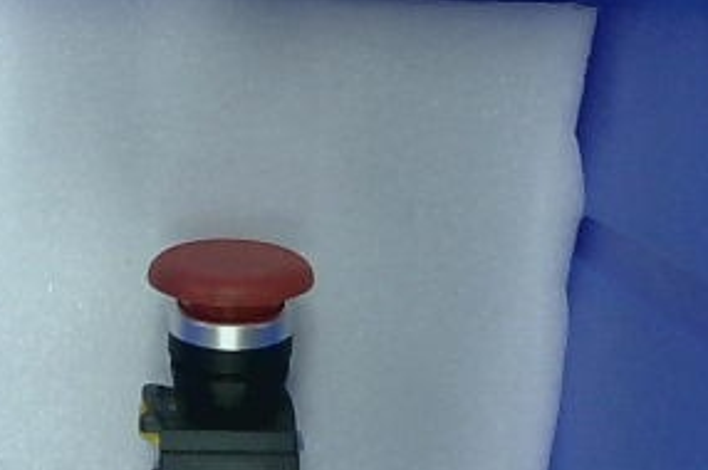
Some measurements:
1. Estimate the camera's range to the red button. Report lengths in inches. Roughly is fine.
10 inches.
